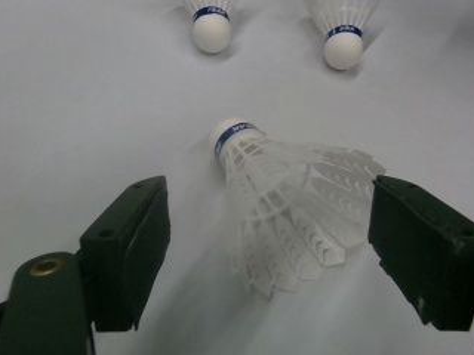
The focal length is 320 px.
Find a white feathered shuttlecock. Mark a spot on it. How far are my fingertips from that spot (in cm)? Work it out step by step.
Where the fingertips would meet: at (268, 195), depth ≈ 11.2 cm
White feathered shuttlecock: at (211, 42), depth ≈ 21.3 cm
Ahead = object depth - fingertip depth = 21.3 - 11.2 = 10.1 cm
Right of the fingertips ≈ -2.8 cm
Down from the fingertips ≈ -9.6 cm
Total distance = √(ahead² + right² + down²) = √(10.1² + (-2.8)² + (-9.6)²) = 14.2 cm
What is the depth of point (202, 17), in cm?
21.0
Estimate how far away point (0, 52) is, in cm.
20.5
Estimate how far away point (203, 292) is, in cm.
12.5
